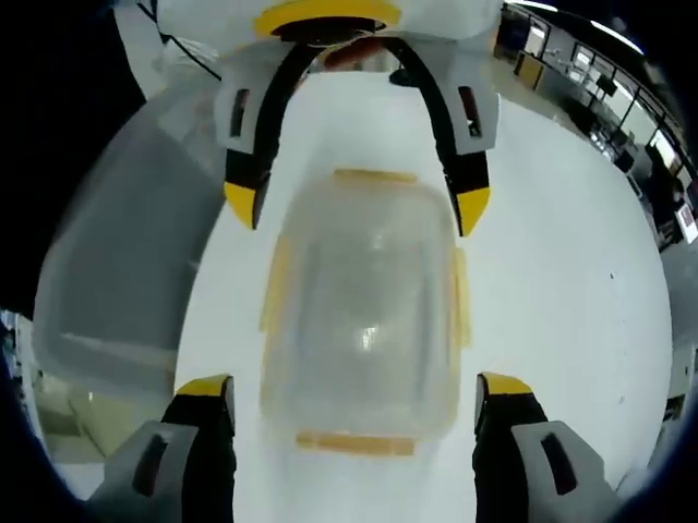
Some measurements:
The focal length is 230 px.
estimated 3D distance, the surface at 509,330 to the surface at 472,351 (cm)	4.7
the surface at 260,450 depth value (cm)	14.5
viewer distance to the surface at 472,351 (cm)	17.5
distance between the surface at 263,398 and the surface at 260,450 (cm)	5.4
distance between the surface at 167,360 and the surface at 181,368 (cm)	2.8
